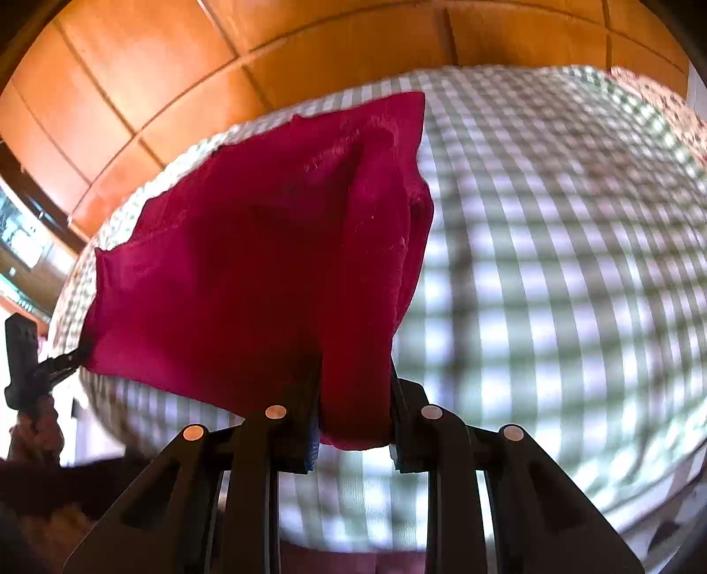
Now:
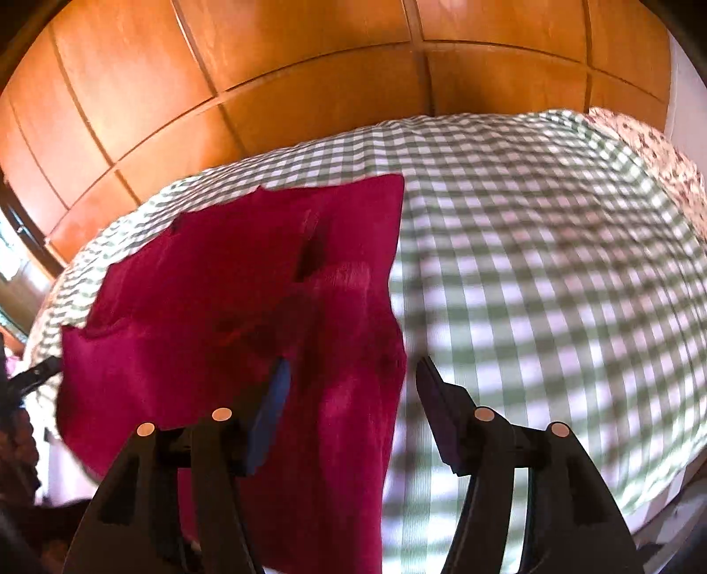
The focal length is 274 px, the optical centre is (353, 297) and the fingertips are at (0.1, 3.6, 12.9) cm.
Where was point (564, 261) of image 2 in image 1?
[596, 190]
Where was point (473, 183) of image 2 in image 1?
[502, 120]
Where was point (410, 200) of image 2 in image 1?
[442, 131]
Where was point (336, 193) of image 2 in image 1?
[367, 108]
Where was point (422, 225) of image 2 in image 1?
[455, 152]
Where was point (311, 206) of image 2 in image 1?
[345, 120]
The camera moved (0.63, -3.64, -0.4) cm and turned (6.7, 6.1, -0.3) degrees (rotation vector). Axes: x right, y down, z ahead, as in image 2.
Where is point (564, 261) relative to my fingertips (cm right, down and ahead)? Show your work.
Same point in image 1: (596, 190)
Lens distortion: too large to triangulate
Depth ~ 16.7 cm
Right of the camera ~ 16.6 cm
Down from the camera ~ -2.8 cm
Offset = (right, down, depth) - fingertips = (16.6, -2.8, 16.7) - (0.1, 3.6, 12.9) = (16.5, -6.4, 3.8) cm
Between the fingers? no
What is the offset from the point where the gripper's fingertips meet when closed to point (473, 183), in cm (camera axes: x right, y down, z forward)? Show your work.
Same point in image 1: (502, 120)
Lens distortion: too large to triangulate
Depth ~ 24.6 cm
Right of the camera ~ 12.5 cm
Down from the camera ~ -11.8 cm
Offset = (right, down, depth) - fingertips = (12.5, -11.8, 24.6) - (0.1, 3.6, 12.9) = (12.4, -15.4, 11.7) cm
Between the fingers? no
